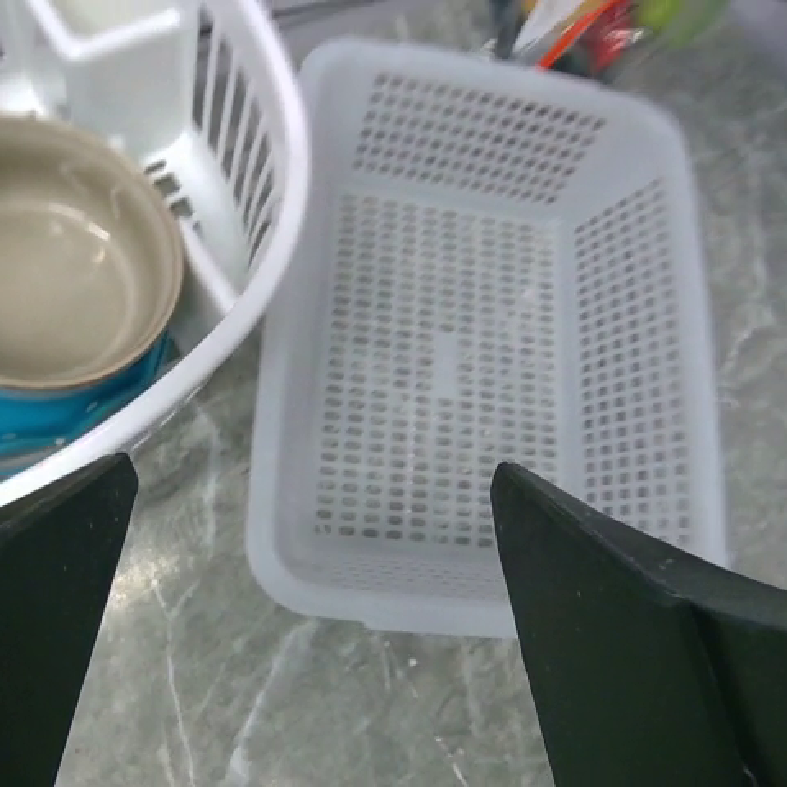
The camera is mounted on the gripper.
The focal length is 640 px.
The basket at (489, 304) vs. the beige bowl at (22, 254) — which is nearer the gripper?
(A) the beige bowl
(B) the basket
A
